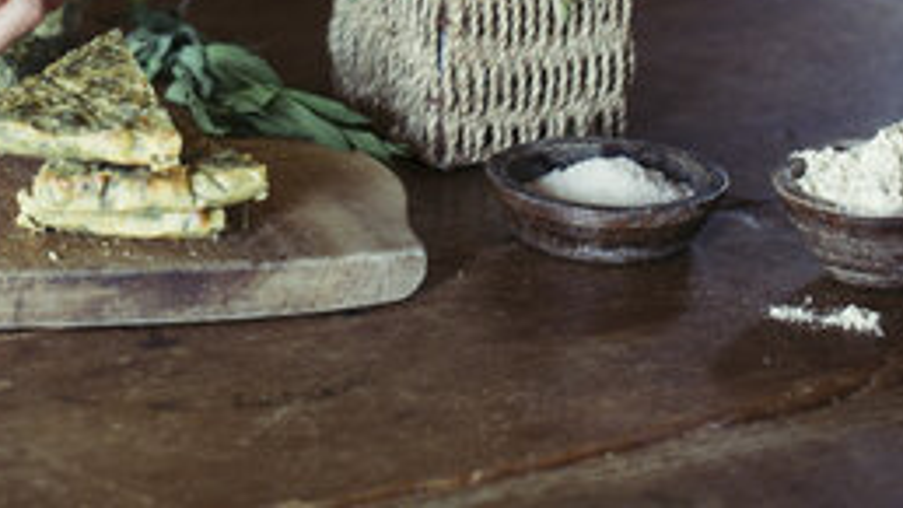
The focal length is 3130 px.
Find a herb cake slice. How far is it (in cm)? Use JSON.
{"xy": [148, 187], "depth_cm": 127.0}
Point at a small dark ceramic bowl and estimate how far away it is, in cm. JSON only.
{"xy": [600, 218], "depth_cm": 128.2}
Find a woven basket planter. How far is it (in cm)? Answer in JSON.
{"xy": [484, 43], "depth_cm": 137.4}
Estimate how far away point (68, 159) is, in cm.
128.7
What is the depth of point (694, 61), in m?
1.533
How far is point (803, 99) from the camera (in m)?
1.475
